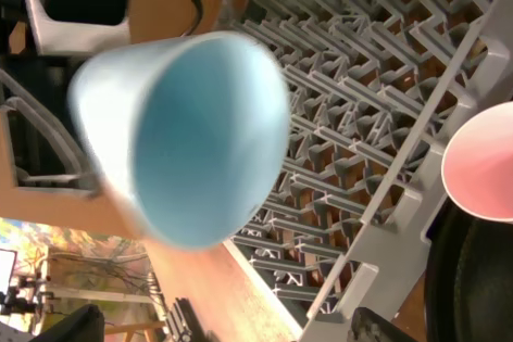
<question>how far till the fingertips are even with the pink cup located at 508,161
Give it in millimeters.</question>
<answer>approximately 157 millimeters</answer>
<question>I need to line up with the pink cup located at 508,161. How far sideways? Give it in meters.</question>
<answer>right: 0.193 meters</answer>
